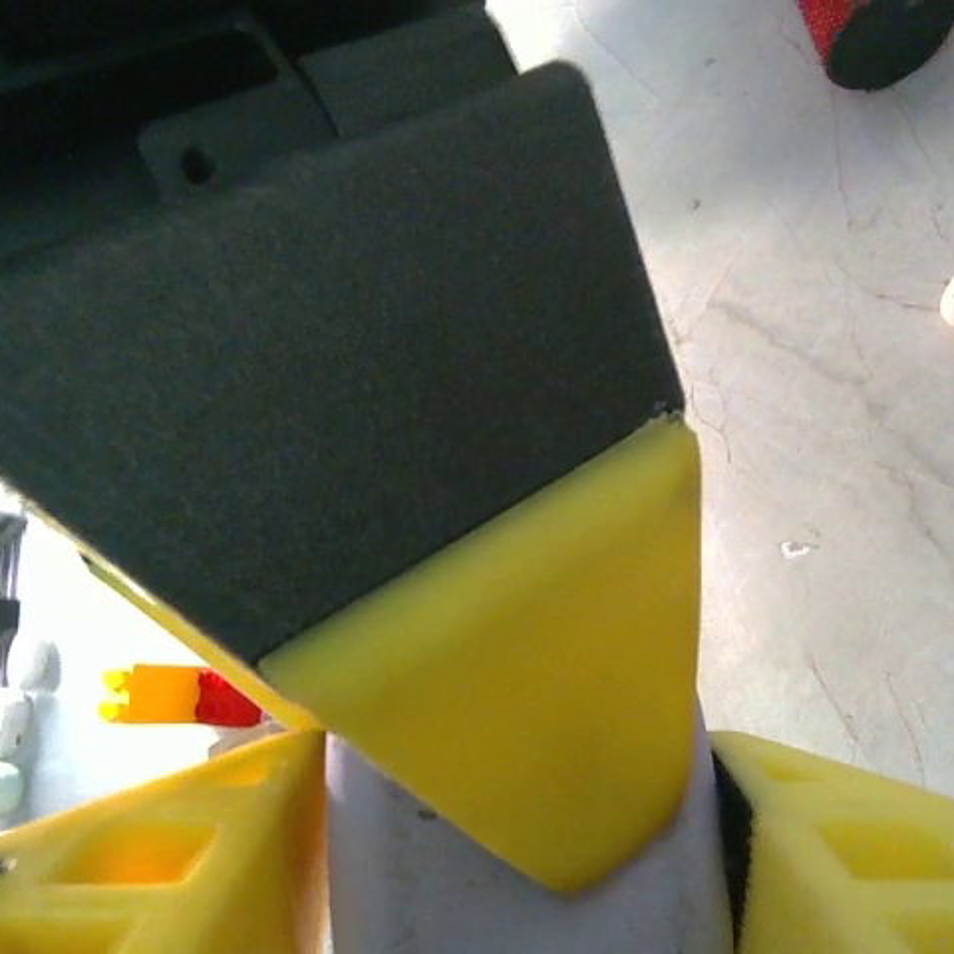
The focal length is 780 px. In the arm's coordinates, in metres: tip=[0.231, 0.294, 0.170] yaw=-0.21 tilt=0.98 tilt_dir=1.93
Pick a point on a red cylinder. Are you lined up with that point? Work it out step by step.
Red cylinder: at (871, 40)
Going straight down, the gripper lands at: (513, 774)
Error right in the image ≈ 0.034 m
Error up in the image ≈ 0.200 m
Image right, in the arm's axes = (cos(yaw), sin(yaw)) = (cos(-0.21), sin(-0.21)) = (0.978, -0.208)
Image up, in the arm's axes = (-sin(yaw), cos(yaw)) = (0.208, 0.978)
Move = error right * image right + error up * image up = 0.034 * (0.978, -0.208) + 0.200 * (0.208, 0.978) = (0.075, 0.189) m
New position = tip + move = (0.231, 0.294) + (0.075, 0.189) = (0.306, 0.483) m
Length of the move = sqrt(0.075^2 + 0.189^2) = 0.203 m
Lined up (within 0.02 m)? 0.203 >= 0.02, so no
